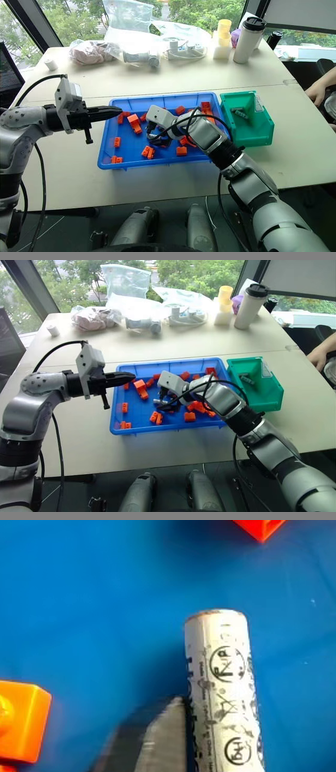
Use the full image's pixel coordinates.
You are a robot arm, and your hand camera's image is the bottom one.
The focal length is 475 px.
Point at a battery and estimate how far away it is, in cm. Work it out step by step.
Pixel: (227, 729)
Opposite edges: (193, 732), (259, 726)
Apparent size = sqrt((259 - 193)^2 + (732 - 726)^2) = 66 px
Real size ≈ 1.4 cm
Depth = focal length * real size / apparent size = 475 * 1.4 / 66 = 10.1 cm
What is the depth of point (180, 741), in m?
0.096
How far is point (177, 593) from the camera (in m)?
0.119
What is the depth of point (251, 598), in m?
0.119
